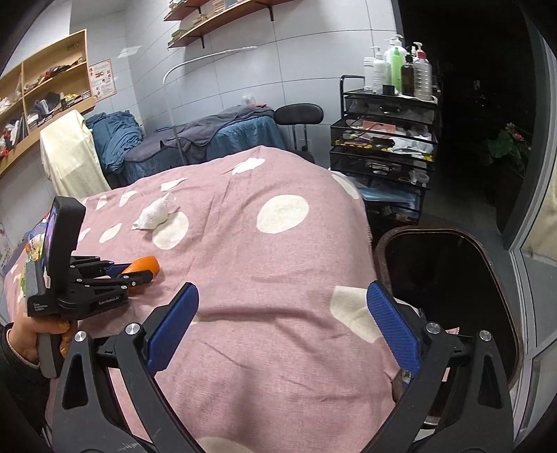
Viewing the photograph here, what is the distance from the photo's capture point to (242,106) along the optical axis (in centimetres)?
118.5

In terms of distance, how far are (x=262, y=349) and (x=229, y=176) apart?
0.32 m

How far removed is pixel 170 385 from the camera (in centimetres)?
10.8

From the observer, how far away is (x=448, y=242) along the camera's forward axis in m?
0.30

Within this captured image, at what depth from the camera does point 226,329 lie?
0.16 m

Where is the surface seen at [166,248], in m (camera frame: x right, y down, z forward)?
(-0.186, 0.037, 0.305)

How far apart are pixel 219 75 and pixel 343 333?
1.82 m

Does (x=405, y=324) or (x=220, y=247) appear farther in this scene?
(x=220, y=247)

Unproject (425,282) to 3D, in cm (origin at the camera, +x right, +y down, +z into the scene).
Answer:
(29.0, 11.7, 35.6)

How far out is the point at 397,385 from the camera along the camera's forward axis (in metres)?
0.14

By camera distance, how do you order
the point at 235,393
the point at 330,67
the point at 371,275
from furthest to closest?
the point at 330,67 > the point at 371,275 > the point at 235,393

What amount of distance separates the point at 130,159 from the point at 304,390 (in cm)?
186.2

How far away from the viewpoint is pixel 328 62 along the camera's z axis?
0.95 m

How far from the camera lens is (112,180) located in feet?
5.04

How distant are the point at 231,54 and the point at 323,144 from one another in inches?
38.58

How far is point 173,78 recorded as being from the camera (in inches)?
61.45

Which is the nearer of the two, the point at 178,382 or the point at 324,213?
the point at 178,382

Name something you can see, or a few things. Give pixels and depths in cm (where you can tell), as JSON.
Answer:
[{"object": "peel", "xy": [148, 263], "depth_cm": 24.7}, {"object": "dark bin", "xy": [435, 231], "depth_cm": 30.0}, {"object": "black chair", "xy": [299, 115], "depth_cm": 114.0}, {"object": "black wire cart", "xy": [386, 139]}, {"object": "tissue", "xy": [155, 212], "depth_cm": 31.2}]
